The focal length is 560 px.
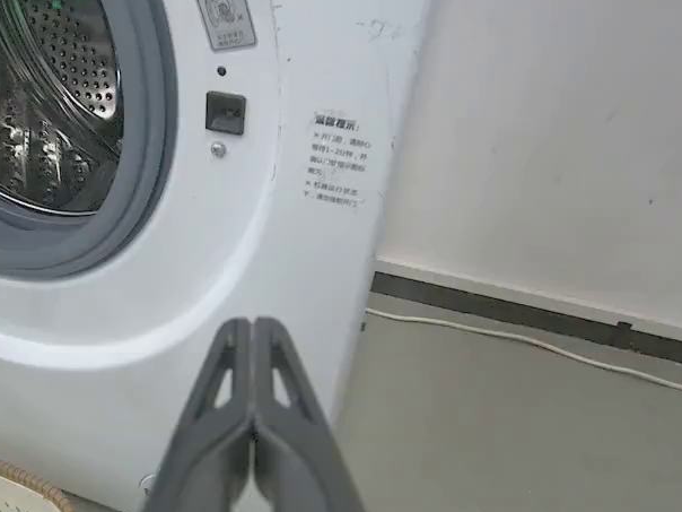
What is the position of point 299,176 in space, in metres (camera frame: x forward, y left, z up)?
(0.300, 0.023, 0.042)

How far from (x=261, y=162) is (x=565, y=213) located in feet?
2.087

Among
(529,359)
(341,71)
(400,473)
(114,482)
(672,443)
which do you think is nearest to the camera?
(341,71)

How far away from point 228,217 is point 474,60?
535 mm

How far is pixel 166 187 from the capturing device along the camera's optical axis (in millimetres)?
344

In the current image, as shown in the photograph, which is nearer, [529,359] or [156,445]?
[156,445]

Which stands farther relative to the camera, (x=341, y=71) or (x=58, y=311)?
(x=58, y=311)

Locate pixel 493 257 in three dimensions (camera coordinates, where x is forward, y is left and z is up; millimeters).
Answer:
(903, -227, -3)

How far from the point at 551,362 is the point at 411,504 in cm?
35.6

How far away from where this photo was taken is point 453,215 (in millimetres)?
881

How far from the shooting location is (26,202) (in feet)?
1.594

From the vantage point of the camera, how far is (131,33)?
291mm

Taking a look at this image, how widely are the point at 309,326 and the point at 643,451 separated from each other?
632 mm

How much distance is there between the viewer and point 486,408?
0.802 m

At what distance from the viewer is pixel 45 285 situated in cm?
41.1

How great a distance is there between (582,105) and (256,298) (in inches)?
23.30

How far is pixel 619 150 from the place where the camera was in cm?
79.3

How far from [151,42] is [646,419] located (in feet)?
2.689

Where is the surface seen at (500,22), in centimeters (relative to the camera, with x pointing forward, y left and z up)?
(74.0, -18.9, 28.3)

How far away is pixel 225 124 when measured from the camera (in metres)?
0.313

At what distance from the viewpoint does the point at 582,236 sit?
860 mm

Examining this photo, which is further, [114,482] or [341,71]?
[114,482]

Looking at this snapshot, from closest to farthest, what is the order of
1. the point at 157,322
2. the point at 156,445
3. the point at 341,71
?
the point at 341,71 < the point at 157,322 < the point at 156,445
